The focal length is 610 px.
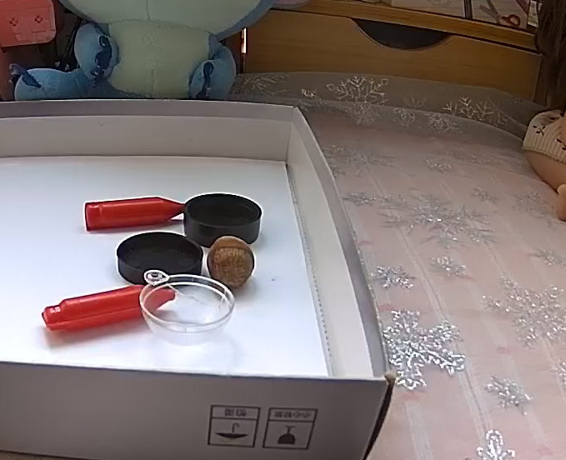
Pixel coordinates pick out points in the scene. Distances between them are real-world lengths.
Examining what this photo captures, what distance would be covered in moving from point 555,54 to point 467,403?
323 mm

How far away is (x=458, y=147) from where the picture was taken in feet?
1.405

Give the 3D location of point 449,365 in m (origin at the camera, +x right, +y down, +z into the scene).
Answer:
(0.061, 0.046, 0.214)

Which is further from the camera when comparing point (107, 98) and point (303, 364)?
point (107, 98)

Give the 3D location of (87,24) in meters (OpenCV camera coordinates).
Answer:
(-0.115, -0.133, 0.363)

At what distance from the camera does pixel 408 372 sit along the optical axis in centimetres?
20.7

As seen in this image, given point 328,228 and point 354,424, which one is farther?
point 328,228

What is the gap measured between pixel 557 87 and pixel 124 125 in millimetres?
316

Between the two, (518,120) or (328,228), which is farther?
(518,120)

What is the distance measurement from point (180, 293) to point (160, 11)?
191 millimetres

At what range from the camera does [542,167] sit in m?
0.399

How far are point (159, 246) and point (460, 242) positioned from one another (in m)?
0.147

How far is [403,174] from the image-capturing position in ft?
1.214

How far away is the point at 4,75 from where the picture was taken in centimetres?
36.1

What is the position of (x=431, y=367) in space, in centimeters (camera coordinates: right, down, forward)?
(5.3, 4.6, 21.1)

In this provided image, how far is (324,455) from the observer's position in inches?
6.04

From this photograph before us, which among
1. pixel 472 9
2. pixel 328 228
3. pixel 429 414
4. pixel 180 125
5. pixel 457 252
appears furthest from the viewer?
pixel 472 9

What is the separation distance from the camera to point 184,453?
150mm

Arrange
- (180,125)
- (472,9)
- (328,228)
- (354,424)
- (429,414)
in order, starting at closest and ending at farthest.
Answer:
(354,424)
(429,414)
(328,228)
(180,125)
(472,9)

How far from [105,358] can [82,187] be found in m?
0.135

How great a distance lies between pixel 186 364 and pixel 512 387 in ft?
0.379

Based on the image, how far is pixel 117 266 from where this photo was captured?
0.793ft

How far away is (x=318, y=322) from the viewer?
0.729 ft
